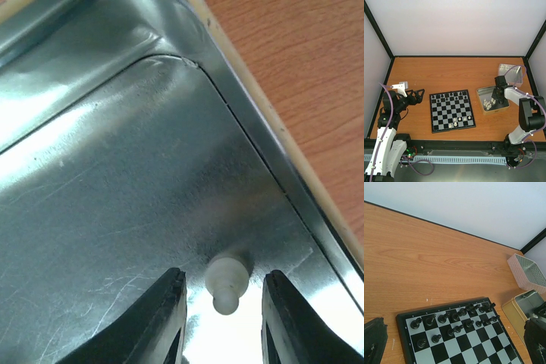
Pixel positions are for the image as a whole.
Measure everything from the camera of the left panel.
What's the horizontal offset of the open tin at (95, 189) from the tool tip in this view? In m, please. My estimate is 0.05m to the left.
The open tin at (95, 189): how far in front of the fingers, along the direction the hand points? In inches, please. 1in or so.
